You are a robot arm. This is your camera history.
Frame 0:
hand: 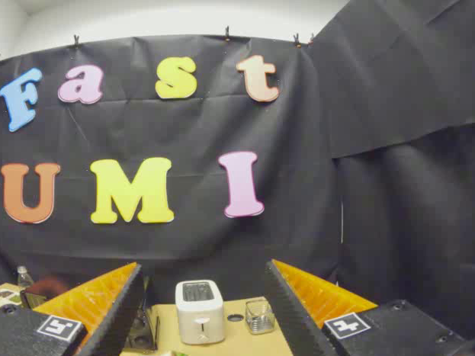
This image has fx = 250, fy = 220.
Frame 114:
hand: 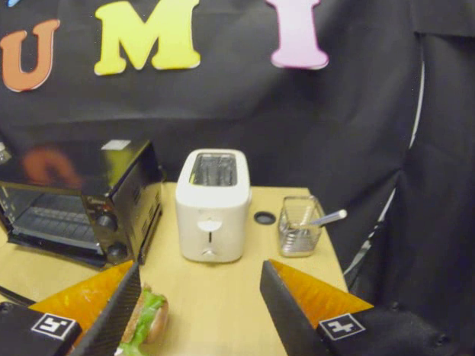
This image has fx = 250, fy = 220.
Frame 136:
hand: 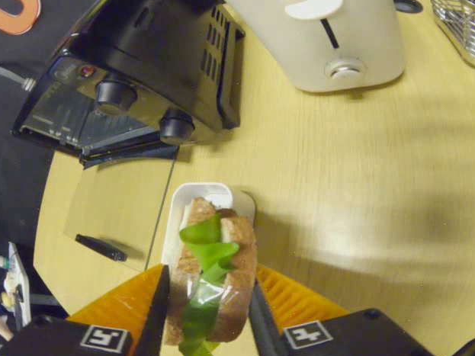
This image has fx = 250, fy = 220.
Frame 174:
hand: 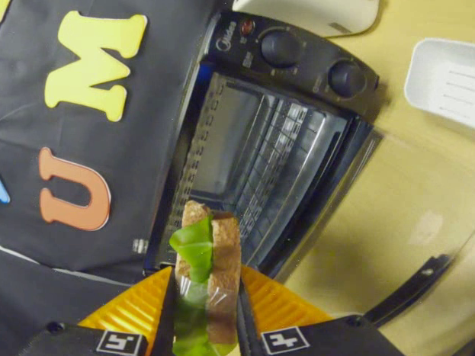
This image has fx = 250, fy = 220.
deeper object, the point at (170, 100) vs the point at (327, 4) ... the point at (170, 100)
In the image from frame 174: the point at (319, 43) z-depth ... 17.9 centimeters
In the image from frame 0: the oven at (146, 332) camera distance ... 44.9 centimeters
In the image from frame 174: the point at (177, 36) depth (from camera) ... 53.1 centimeters
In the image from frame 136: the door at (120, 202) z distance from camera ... 34.8 centimeters
